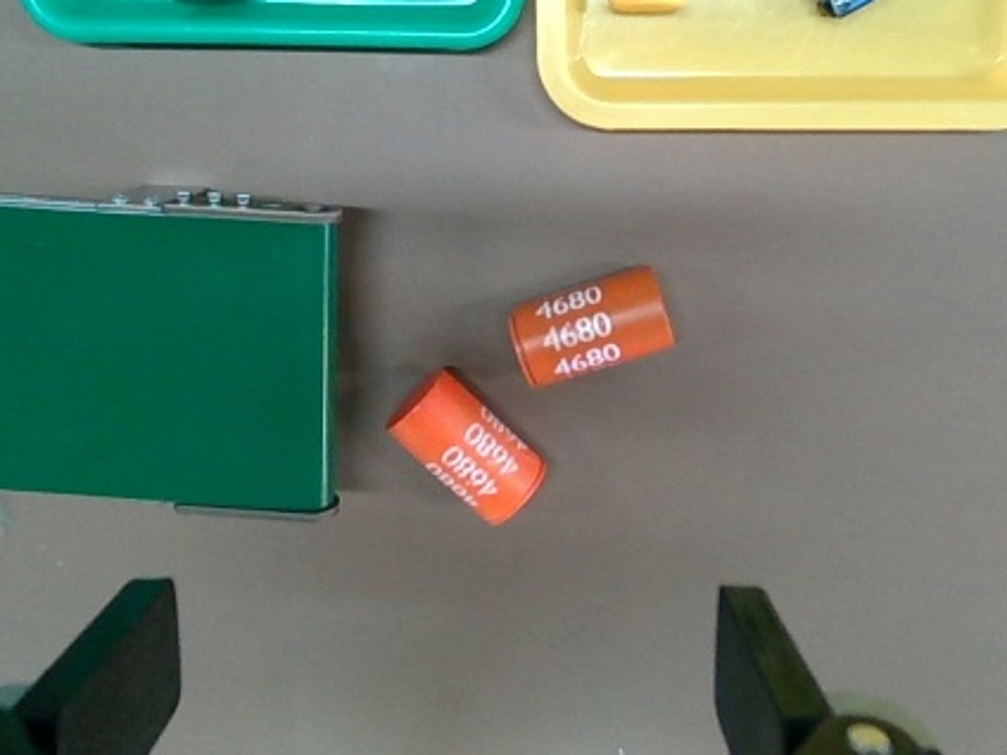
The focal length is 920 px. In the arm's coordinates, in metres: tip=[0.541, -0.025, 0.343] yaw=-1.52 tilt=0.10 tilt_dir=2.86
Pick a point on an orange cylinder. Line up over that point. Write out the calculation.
Orange cylinder: pixel (445, 423)
Spot straight below the gripper: (511, 248)
Offset right in the picture ≈ -0.034 m
Offset up in the picture ≈ -0.084 m
Picture right, in the arm's axes = (cos(yaw), sin(yaw)) = (cos(-1.52), sin(-1.52)) = (0.051, -0.999)
Picture up, in the arm's axes = (-sin(yaw), cos(yaw)) = (0.999, 0.051)
Move = offset right * picture right + offset up * picture up = -0.034 * (0.051, -0.999) + (-0.084) * (0.999, 0.051) = (-0.086, 0.030) m
Target = tip + move = (0.541, -0.025) + (-0.086, 0.030) = (0.455, 0.005) m
Length of the move = sqrt((-0.086)^2 + 0.030^2) = 0.091 m
Lined up before moving (within 0.02 m)? 0.091 >= 0.02, so no
